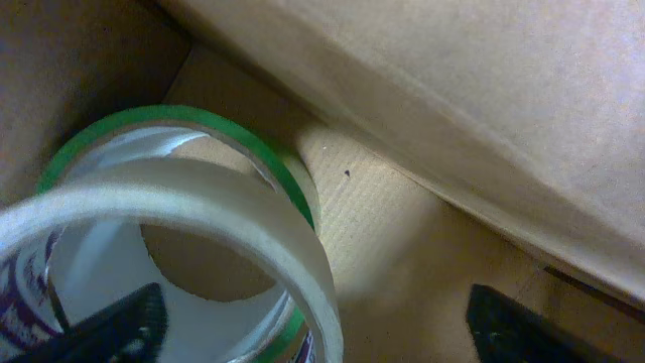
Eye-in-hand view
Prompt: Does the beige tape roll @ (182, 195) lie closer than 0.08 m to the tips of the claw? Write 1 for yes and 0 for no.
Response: 1

